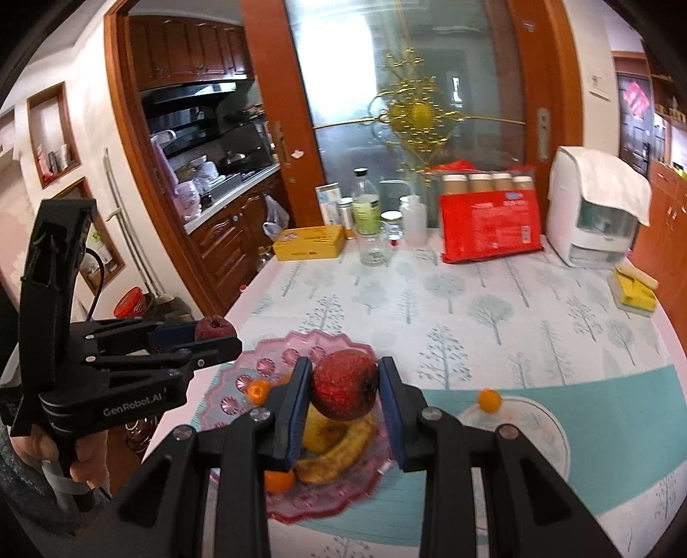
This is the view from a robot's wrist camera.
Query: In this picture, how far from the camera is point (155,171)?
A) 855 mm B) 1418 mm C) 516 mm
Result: A
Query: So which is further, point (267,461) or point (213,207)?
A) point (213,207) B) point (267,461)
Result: A
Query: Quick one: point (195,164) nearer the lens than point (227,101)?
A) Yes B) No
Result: A
